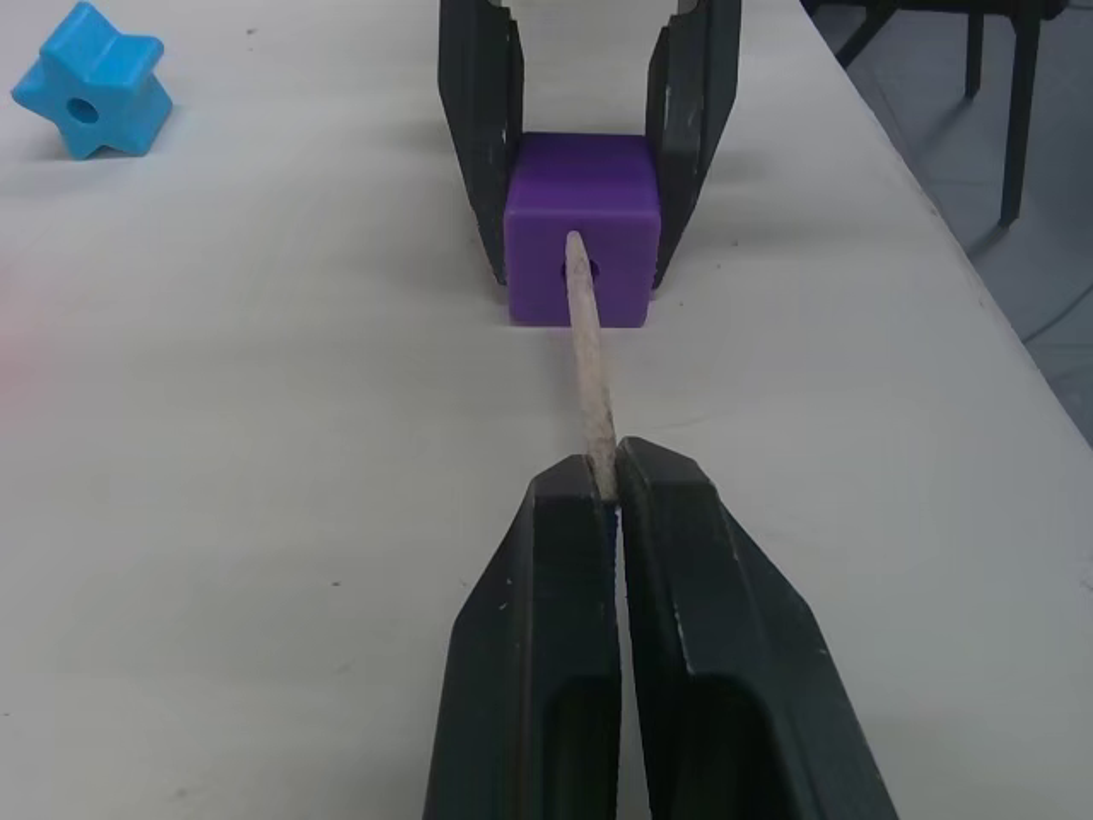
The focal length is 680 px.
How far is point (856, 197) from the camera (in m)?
0.169
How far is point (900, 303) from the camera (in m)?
0.145
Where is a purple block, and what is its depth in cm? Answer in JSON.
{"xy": [590, 183], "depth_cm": 13.2}
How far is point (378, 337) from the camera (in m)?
0.144
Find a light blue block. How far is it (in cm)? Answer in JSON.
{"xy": [93, 84], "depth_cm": 17.6}
